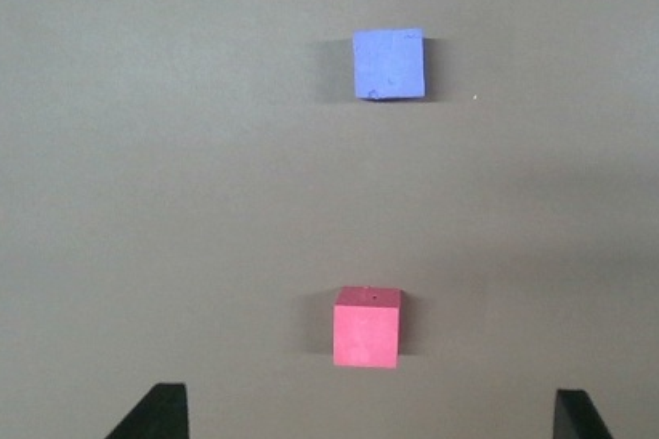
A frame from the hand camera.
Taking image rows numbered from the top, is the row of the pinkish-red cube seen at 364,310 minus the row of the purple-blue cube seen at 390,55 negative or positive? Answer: Positive
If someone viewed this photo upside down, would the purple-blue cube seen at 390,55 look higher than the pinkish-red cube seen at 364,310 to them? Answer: No
